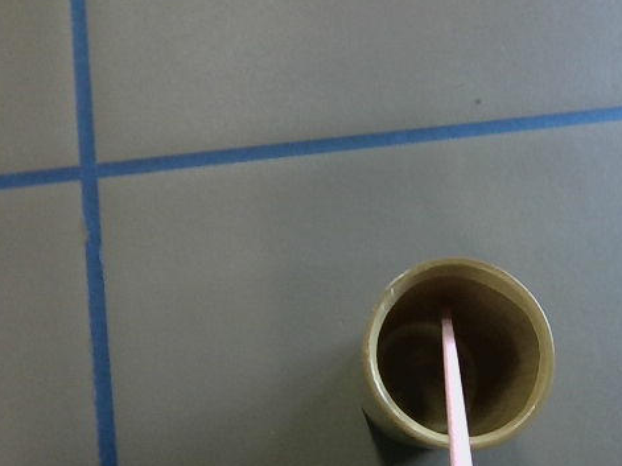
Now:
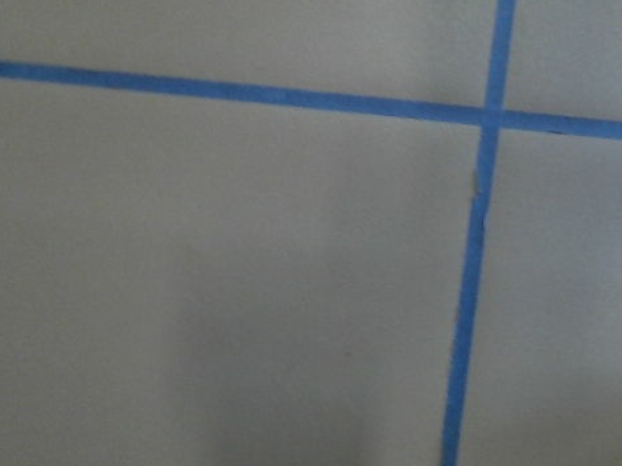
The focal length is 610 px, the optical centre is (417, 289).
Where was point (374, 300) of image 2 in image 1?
[9, 353]
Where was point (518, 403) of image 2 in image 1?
[166, 407]
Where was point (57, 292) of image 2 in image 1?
out of view
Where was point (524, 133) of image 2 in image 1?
[121, 178]
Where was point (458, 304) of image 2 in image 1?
[91, 335]
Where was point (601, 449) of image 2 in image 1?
[252, 426]
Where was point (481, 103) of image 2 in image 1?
[77, 162]
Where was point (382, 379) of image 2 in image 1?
[30, 424]
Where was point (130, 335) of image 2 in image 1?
out of view
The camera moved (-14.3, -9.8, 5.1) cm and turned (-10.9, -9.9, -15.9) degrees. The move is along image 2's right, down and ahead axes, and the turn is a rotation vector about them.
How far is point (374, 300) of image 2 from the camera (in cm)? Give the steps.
Same point in image 1: (9, 353)
Lens distortion: small
Without the rotation = (9, 353) rotated by (10.9, 9.9, 15.9) degrees = (155, 146)
Shift in x = 155 - 374 = -219 px
Pixels from centre = 155 - 417 = -262 px
Depth = (focal length * move right - pixels from centre * move ahead) / shift = (610 * (-14.3) - (-262) * 5.1) / (-219) = (-8723 - (-1336.2)) / (-219) = -7386.8 / (-219) = 33.7 cm
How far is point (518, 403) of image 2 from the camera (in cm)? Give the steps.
Same point in image 1: (166, 407)
Lens distortion: small
Without the rotation = (166, 407) rotated by (10.9, 9.9, 15.9) degrees = (277, 233)
Shift in x = 277 - 518 = -241 px
Pixels from centre = 277 - 417 = -140 px
Depth = (focal length * move right - pixels from centre * move ahead) / shift = (610 * (-14.3) - (-140) * 5.1) / (-241) = (-8723 - (-714)) / (-241) = -8009 / (-241) = 33.2 cm
